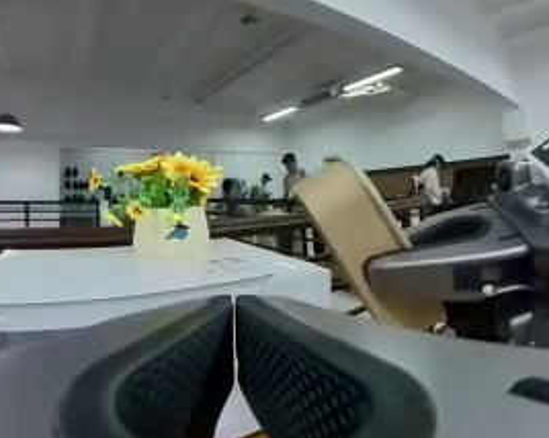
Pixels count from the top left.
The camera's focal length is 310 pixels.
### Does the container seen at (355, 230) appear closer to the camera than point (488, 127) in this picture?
Yes

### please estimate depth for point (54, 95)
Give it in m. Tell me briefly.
From the lens, point (54, 95) is about 4.00 meters away.

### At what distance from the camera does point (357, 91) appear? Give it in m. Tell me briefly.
Point (357, 91) appears at a camera distance of 4.69 meters.

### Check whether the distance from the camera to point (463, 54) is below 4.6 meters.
Yes

